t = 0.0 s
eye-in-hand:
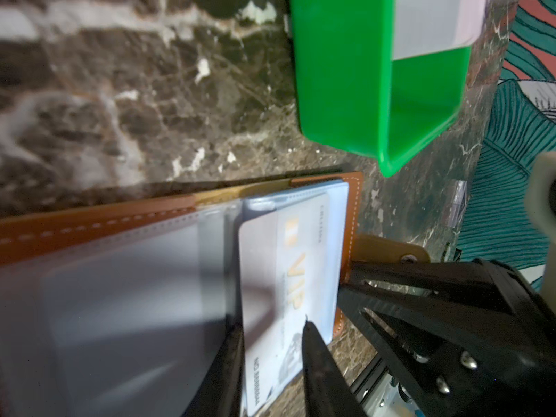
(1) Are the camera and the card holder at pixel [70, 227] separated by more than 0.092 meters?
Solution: Nope
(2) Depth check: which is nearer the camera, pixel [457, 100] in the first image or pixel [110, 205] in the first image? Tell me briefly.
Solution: Pixel [110, 205] in the first image is nearer the lens.
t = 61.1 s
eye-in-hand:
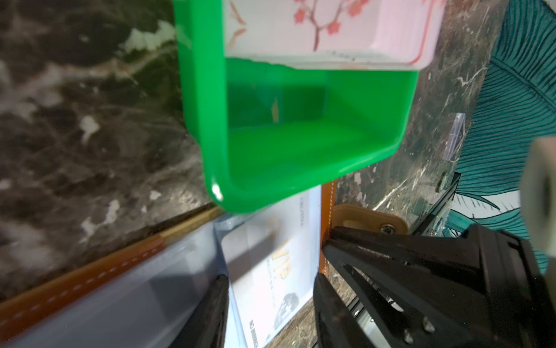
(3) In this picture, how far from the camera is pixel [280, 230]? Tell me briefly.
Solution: About 0.108 meters.
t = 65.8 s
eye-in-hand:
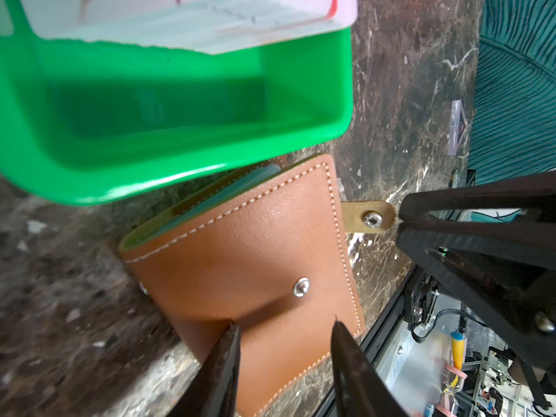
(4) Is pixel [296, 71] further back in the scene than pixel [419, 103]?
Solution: Nope
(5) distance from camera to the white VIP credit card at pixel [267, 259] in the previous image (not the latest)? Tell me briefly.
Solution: About 0.107 meters from the camera.
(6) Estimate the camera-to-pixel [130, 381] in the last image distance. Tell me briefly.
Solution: Roughly 0.091 meters.
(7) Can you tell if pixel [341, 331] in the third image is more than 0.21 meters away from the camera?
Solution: Nope
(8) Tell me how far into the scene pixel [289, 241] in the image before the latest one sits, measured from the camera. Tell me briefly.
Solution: About 0.116 meters.
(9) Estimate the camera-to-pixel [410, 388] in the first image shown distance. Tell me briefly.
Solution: The depth is 0.135 meters.
